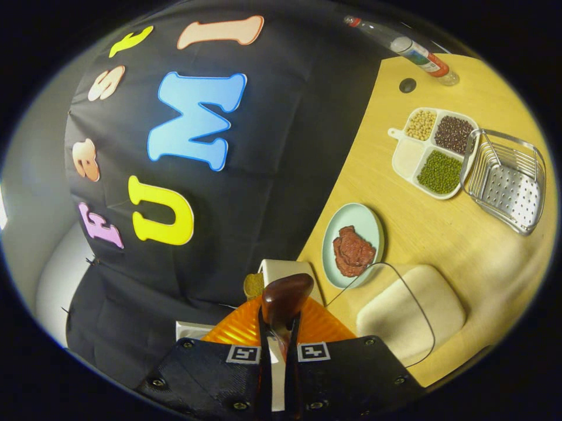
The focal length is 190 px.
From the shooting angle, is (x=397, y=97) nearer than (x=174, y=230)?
Yes

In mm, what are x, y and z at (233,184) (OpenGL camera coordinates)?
(-147, 92, -563)

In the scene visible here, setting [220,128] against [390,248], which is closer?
[390,248]

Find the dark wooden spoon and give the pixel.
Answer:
(284, 295)

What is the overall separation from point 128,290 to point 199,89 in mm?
1112

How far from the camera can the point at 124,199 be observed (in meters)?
0.563

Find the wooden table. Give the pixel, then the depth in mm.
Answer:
(427, 228), 221 mm

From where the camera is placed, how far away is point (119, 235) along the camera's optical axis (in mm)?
639

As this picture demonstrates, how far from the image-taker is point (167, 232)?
0.647 metres

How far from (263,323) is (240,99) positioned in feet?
1.779

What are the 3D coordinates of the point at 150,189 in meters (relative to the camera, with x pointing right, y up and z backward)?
(-0.468, 0.090, -0.553)

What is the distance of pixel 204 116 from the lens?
441 millimetres

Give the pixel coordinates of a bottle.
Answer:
(410, 47)

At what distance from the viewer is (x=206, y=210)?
0.608m

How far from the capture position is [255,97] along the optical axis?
16.54 inches

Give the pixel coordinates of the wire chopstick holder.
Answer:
(506, 178)

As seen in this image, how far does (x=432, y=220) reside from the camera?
0.704 feet

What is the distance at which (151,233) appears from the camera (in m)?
0.644

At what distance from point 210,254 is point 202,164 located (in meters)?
0.408

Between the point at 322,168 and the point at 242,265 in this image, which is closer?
the point at 322,168

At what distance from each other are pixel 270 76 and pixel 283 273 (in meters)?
0.607
